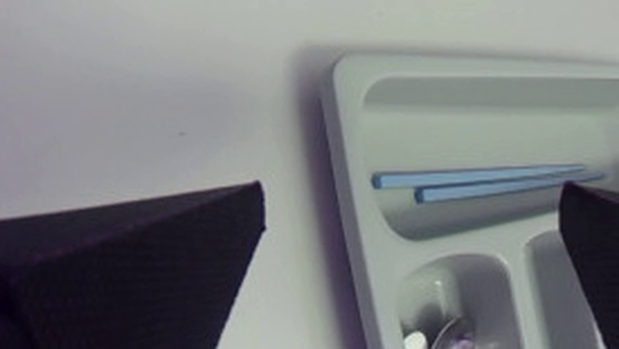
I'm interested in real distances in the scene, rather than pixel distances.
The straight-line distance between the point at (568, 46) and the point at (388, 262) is 26.3 cm.
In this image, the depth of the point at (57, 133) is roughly 18.3 cm.
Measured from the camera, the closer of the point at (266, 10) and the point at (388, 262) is the point at (388, 262).
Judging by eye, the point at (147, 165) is 19.8 cm from the camera.
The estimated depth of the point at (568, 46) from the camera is 35.0 cm.
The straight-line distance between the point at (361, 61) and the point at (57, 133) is 13.0 cm.
